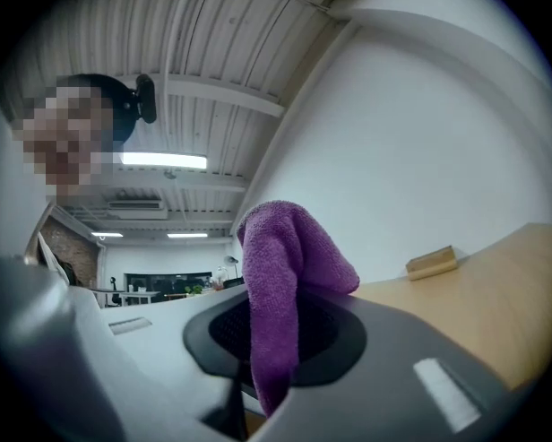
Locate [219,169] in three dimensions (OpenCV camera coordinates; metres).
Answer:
(-1.041, -0.942, 2.275)

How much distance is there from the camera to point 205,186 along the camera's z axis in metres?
2.278

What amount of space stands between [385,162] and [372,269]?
2.066 ft

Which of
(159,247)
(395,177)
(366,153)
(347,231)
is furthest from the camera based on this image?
(159,247)

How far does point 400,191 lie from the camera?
0.547 meters

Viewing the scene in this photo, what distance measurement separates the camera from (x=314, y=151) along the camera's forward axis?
1.089m

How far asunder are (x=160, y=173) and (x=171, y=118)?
3.642 feet

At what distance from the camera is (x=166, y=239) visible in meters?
3.660

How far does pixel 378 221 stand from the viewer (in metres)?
0.668

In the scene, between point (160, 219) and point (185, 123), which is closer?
point (185, 123)

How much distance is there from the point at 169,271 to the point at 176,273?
0.212 metres

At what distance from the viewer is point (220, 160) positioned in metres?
2.110

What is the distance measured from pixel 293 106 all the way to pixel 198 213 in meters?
3.420

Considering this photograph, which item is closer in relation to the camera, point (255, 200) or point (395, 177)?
point (395, 177)

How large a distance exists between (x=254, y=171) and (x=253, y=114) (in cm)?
89.1

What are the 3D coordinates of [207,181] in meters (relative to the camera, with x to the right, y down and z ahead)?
(-1.262, -0.717, 2.287)

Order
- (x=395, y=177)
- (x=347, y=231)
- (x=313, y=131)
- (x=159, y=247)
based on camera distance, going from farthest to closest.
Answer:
(x=159, y=247) > (x=313, y=131) > (x=347, y=231) > (x=395, y=177)

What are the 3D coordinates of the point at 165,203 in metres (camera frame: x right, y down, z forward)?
(-2.713, -0.396, 2.784)

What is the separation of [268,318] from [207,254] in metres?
4.687

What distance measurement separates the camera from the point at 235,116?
4.748 ft

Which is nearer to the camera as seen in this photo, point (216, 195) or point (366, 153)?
point (366, 153)

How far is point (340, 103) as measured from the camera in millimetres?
778

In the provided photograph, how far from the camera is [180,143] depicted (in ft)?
5.199
